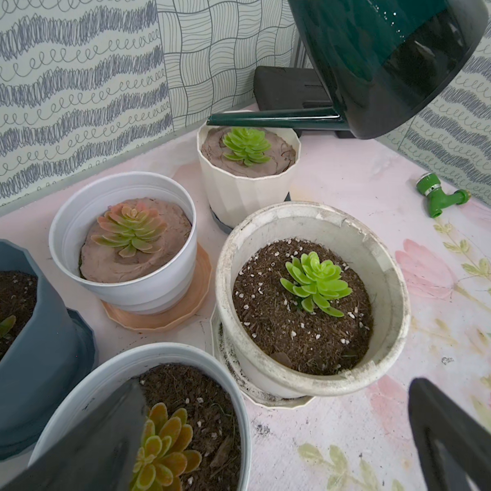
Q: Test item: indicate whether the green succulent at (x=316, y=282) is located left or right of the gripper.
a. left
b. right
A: b. right
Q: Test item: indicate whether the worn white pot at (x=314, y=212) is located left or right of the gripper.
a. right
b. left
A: a. right
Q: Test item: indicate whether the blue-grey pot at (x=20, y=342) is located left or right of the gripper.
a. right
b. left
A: b. left
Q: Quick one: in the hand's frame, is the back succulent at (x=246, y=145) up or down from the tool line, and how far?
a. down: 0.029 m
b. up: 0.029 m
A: b. up: 0.029 m
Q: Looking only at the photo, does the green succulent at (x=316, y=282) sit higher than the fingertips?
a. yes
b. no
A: a. yes
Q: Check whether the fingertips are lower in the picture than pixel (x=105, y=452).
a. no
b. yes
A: a. no
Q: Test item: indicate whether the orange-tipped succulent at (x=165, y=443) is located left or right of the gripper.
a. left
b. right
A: a. left
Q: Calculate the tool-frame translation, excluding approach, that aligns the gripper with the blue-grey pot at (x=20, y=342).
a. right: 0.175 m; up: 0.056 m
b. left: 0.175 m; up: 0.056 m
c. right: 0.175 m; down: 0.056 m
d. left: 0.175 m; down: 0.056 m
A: d. left: 0.175 m; down: 0.056 m
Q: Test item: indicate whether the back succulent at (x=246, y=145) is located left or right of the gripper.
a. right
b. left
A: b. left
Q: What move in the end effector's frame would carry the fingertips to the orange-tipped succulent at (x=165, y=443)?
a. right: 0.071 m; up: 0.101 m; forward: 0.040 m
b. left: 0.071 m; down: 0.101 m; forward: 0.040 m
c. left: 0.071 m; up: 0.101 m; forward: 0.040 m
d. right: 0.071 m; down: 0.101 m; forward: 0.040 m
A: b. left: 0.071 m; down: 0.101 m; forward: 0.040 m
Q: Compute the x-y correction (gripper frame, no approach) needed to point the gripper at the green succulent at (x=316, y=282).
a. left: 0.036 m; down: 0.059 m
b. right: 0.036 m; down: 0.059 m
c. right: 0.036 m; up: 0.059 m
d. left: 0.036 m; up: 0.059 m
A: b. right: 0.036 m; down: 0.059 m
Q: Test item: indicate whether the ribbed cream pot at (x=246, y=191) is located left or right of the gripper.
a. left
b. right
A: a. left
